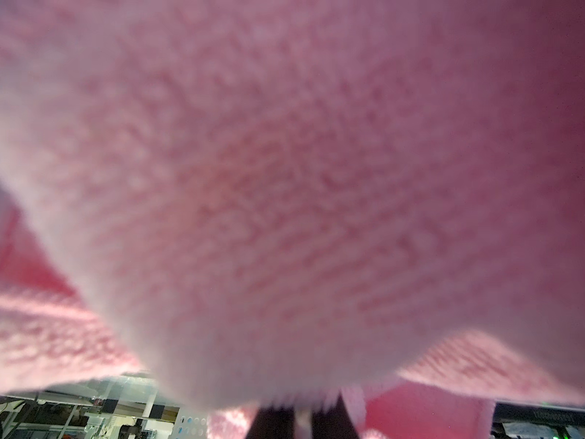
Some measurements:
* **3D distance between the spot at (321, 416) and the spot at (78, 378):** 7cm
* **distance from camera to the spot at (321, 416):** 7cm
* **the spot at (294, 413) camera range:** 7cm
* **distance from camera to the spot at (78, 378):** 7cm
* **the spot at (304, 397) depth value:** 7cm
